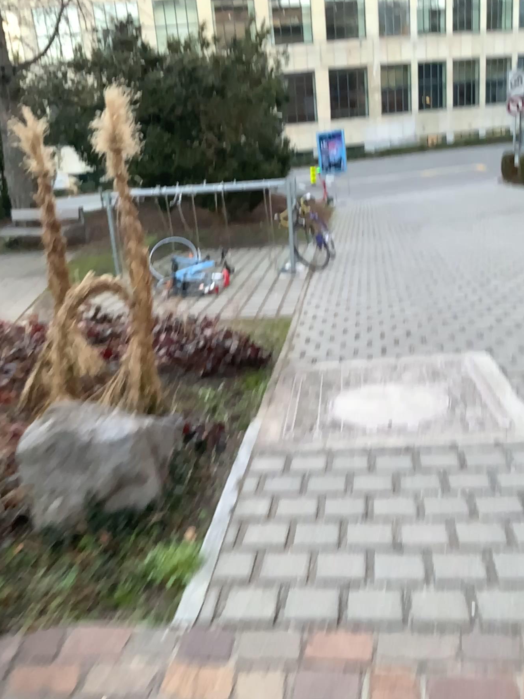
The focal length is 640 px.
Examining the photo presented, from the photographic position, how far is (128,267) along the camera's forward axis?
3385 mm

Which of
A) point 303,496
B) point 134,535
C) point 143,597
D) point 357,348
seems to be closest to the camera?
point 143,597

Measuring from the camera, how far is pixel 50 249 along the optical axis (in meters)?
3.77

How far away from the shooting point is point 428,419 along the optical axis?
3359mm

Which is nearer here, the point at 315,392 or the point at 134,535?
the point at 134,535

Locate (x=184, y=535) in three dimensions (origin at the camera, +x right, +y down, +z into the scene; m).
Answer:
(-0.30, 0.73, 2.50)

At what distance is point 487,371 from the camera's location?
13.0 ft

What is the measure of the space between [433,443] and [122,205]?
199 cm

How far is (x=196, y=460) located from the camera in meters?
2.98

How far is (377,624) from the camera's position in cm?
198

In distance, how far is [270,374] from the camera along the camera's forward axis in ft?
14.2

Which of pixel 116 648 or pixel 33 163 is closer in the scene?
pixel 116 648

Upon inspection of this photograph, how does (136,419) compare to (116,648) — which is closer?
(116,648)

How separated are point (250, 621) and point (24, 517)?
1151 millimetres

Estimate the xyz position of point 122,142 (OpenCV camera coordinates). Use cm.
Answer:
(-72, -107, 328)

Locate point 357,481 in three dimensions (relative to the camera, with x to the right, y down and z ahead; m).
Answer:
(0.42, 0.58, 2.80)

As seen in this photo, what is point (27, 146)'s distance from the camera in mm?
3747

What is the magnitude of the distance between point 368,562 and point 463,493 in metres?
0.62

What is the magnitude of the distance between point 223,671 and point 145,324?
2044 millimetres

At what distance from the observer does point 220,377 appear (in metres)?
4.21

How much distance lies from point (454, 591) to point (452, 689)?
35cm

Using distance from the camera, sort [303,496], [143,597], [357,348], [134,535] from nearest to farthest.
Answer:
[143,597] → [134,535] → [303,496] → [357,348]

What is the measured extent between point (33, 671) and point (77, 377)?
2214mm
